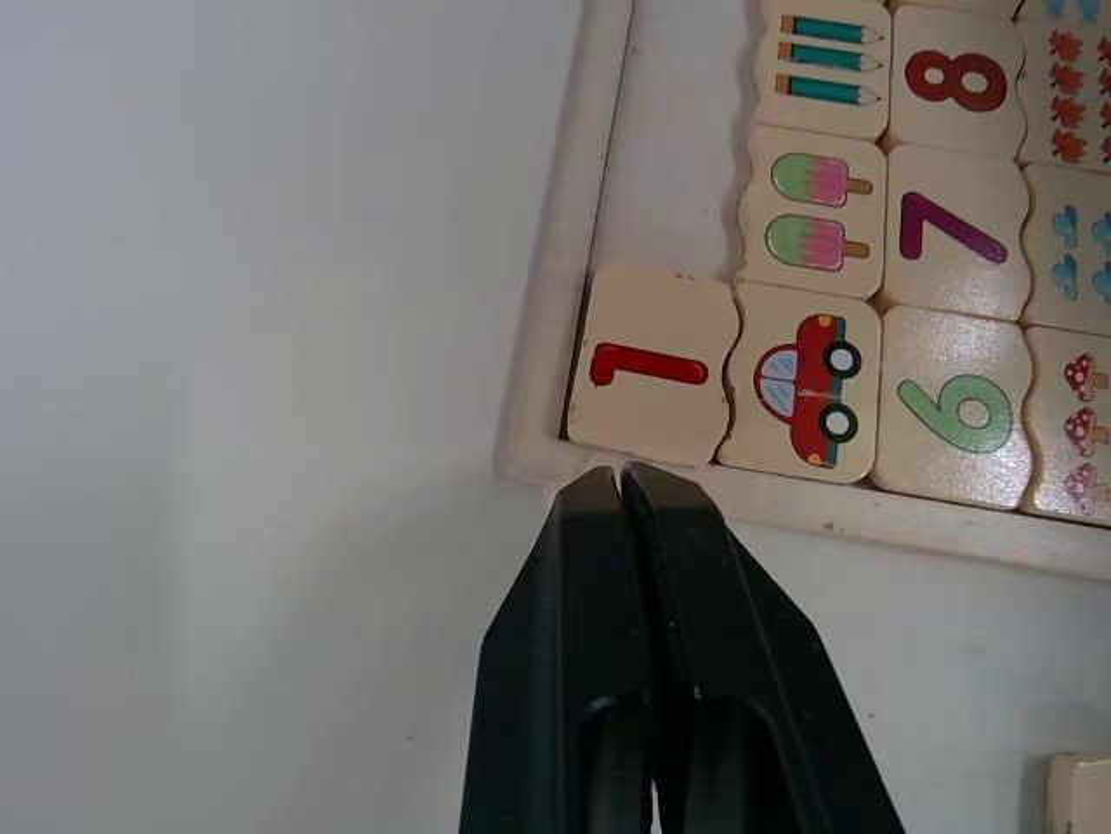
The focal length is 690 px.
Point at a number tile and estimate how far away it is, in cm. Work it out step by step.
Location: (955, 374)
Edge pixels: (881, 402), (1019, 413)
Size in pixels = √((1019 − 881)² + (413 − 402)²) = 138 px
Real size ≈ 2.6 cm
Distance = focal length × real size / size in pixels = 690 × 2.6 / 138 = 13.0 cm
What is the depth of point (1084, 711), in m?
0.114
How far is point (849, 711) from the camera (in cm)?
6.0
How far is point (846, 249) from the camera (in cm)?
12.9
